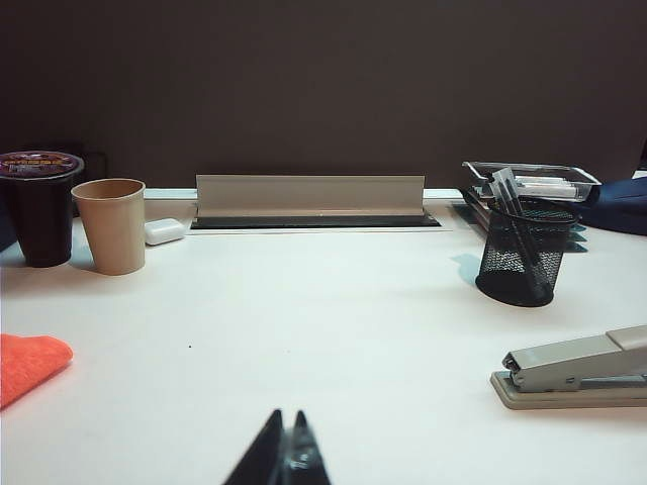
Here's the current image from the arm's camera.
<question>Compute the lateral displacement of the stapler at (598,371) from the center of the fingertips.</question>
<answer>0.209 m to the right</answer>
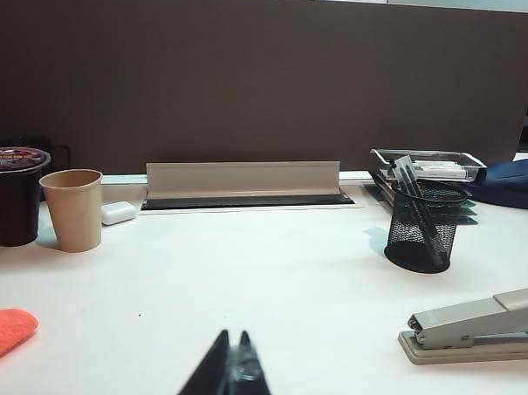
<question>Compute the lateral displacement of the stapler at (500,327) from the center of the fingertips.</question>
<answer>0.211 m to the right</answer>
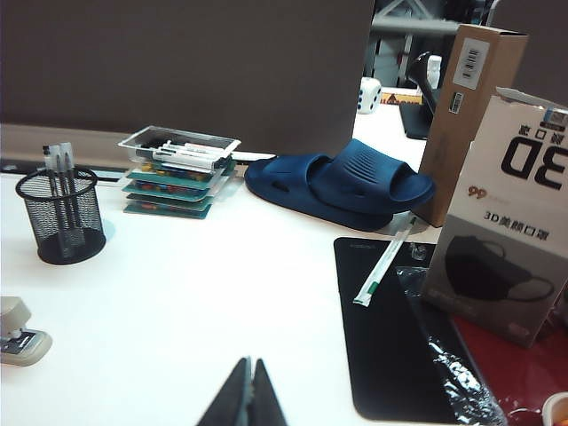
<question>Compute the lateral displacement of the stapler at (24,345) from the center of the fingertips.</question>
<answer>0.254 m to the left</answer>
